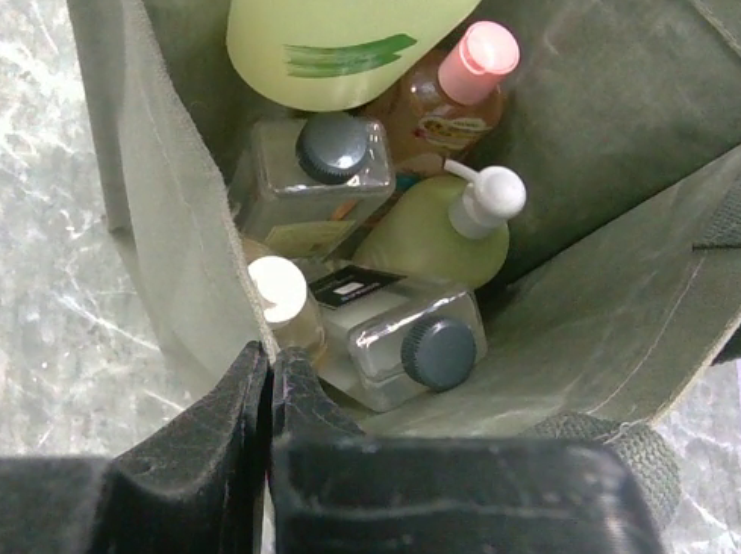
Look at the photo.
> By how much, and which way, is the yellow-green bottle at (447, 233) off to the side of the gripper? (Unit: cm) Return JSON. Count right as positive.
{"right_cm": 9.0}
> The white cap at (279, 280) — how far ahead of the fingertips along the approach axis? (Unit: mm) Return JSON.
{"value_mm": 86}
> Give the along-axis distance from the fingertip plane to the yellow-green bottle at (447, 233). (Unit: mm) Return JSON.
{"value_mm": 163}
